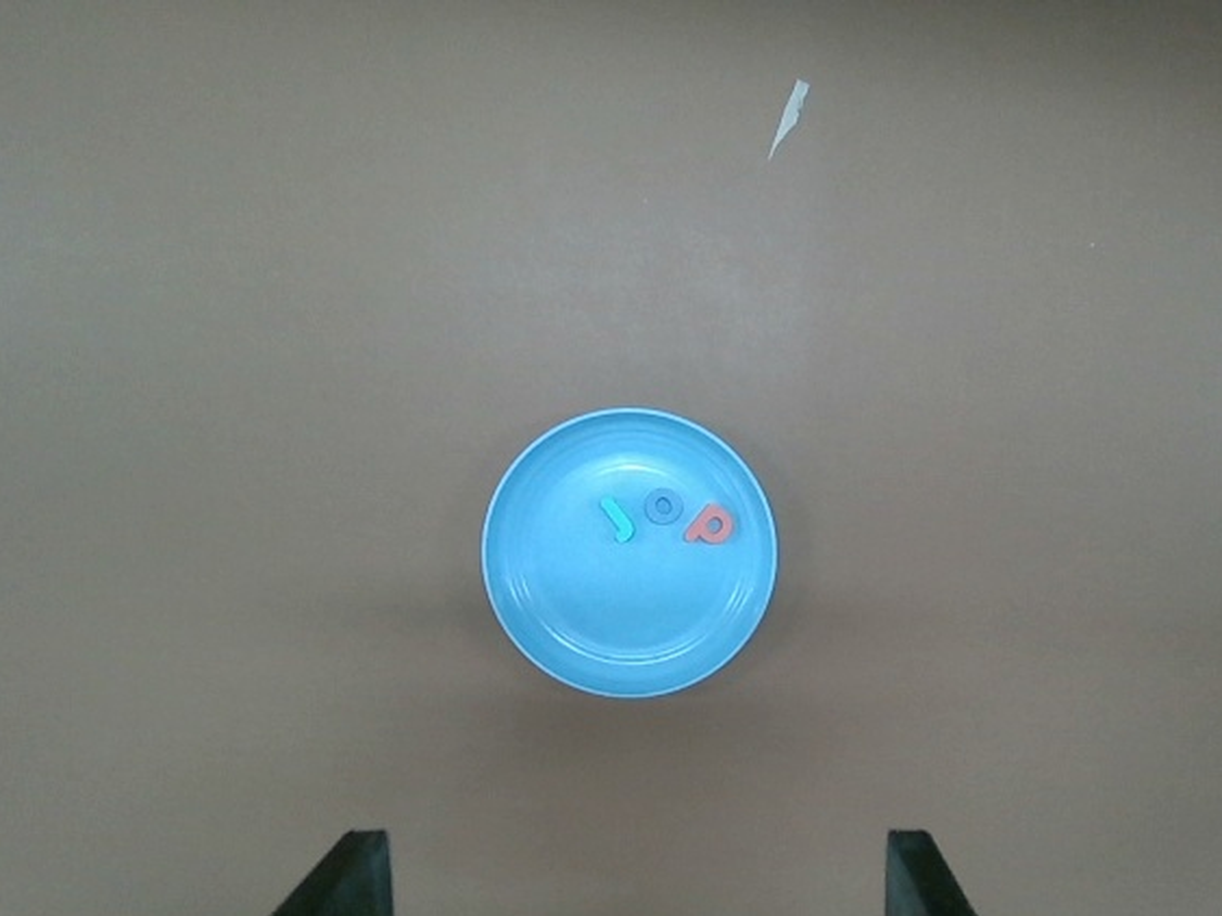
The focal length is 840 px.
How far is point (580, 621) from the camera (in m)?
0.584
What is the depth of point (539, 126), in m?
0.550
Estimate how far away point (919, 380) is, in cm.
58.6
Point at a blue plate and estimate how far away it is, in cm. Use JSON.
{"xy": [626, 619], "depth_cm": 58.6}
